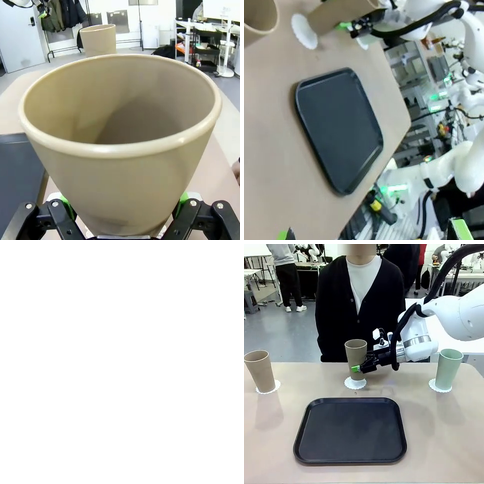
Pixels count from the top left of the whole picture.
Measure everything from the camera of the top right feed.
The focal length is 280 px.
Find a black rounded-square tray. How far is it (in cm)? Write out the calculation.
Position in the image: (340, 129)
Edge pixels: (319, 77), (363, 177)
Span in pixels = √((363 − 319)² + (177 − 77)²) = 109 px
Actual span ≈ 25.2 cm
Depth = focal length × actual span ÷ span in pixels = 280 × 25.2 ÷ 109 = 64.7 cm
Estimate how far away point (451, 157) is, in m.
0.957
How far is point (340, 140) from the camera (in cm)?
62.5
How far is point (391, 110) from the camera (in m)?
0.951
